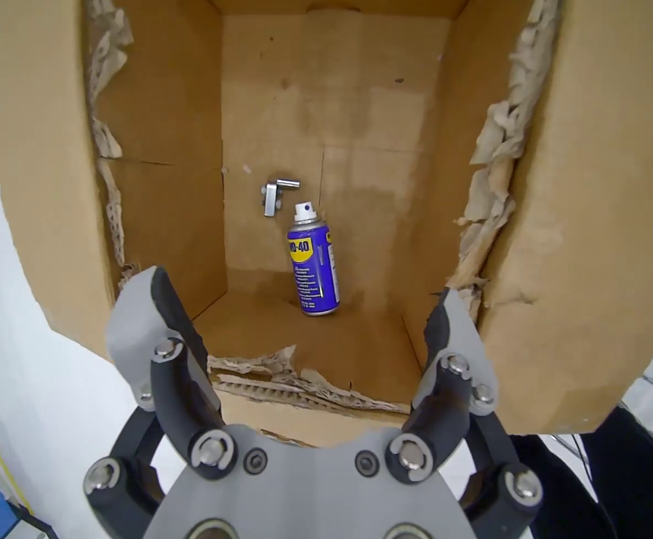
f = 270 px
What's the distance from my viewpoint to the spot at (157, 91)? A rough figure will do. About 180 mm
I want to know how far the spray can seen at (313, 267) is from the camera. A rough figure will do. About 265 mm
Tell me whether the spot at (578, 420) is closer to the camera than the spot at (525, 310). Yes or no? No
